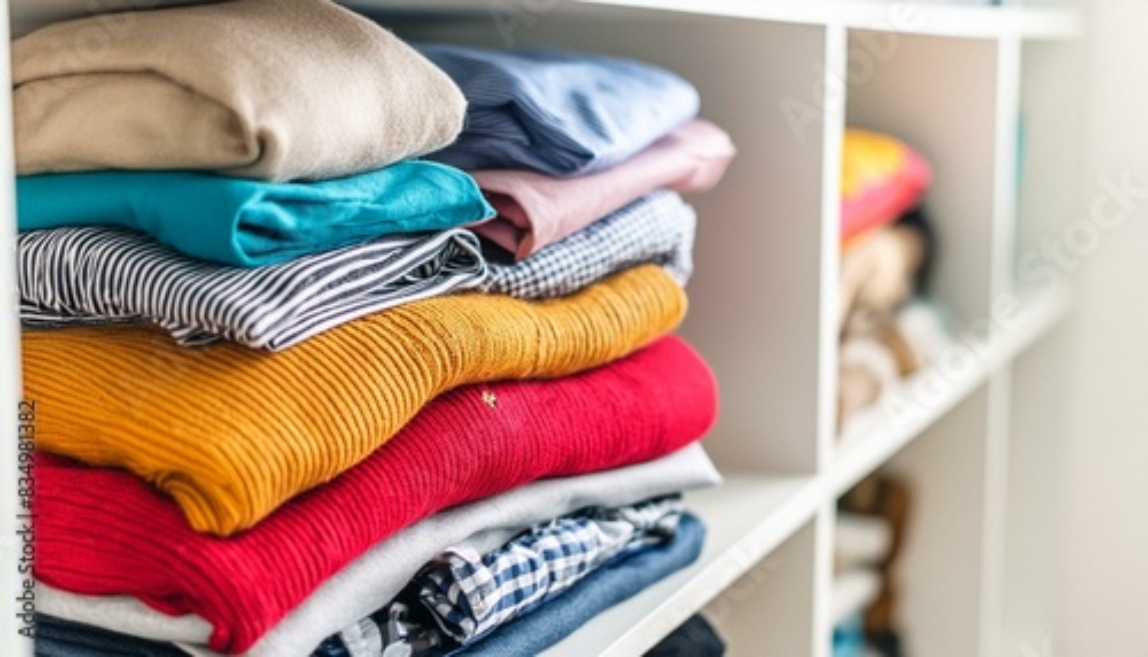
From the lens, the surface at (207, 322) is about 118.1 centimetres away.
Of the light blue folded garment at (256, 207) and the pink folded garment at (598, 191), the more distant from the viewpoint is the pink folded garment.
In this image, the depth of the surface at (267, 435) is roughly 118.3 centimetres.
In the depth comparison of the surface at (609, 481) and the surface at (205, 561), the closer one is the surface at (205, 561).
The mustard yellow corduroy sweater at (308, 389) appears at a camera distance of 121.9 centimetres.
Measured point to point, the surface at (609, 481) and the pink folded garment at (598, 191) are 18.2 centimetres apart.
